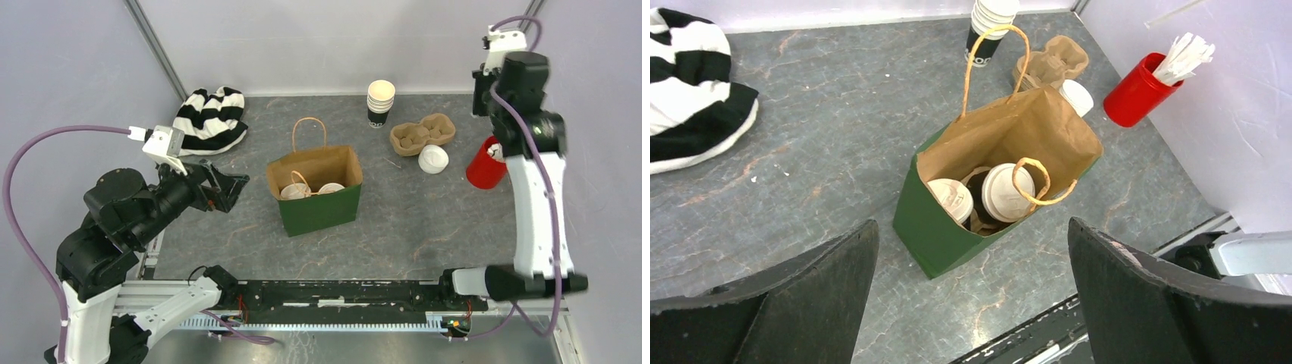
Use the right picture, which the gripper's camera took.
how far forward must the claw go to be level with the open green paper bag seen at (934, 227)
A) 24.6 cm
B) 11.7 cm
B
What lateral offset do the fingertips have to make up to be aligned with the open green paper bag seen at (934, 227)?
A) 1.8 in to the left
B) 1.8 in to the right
A
